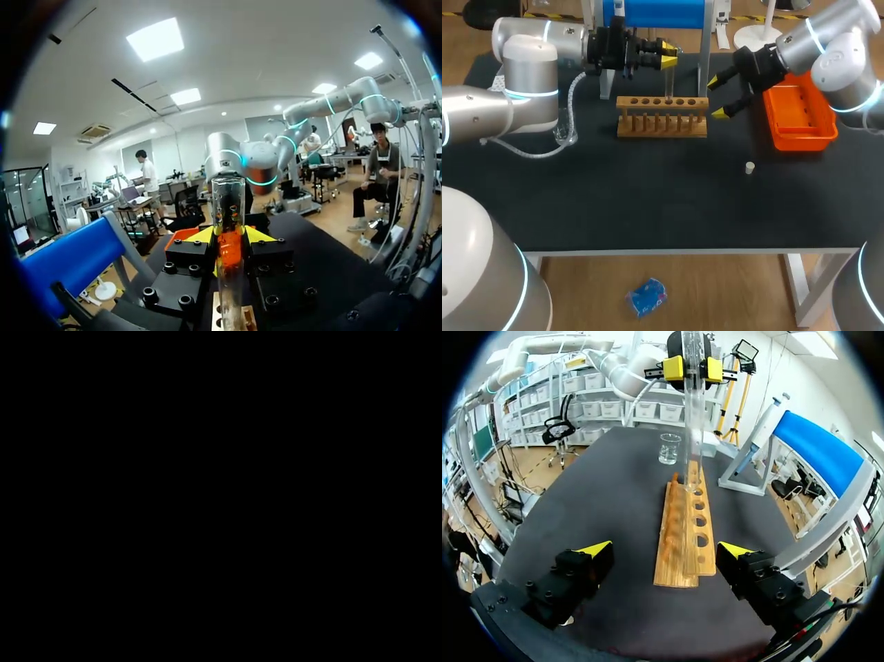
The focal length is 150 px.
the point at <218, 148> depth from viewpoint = 1.2 ft
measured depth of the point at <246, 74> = 7.7 ft
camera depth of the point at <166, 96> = 8.3 ft
